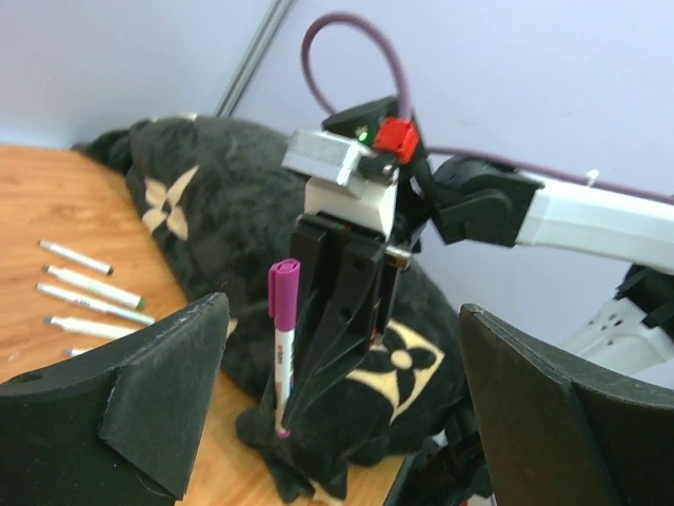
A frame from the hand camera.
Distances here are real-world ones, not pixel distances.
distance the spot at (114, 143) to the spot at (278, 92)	352 mm.
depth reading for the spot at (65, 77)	614 mm.
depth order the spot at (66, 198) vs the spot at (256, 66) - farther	The spot at (256, 66).
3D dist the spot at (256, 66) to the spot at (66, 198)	495 mm.
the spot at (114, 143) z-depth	688 mm.
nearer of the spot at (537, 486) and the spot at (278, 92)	The spot at (537, 486).
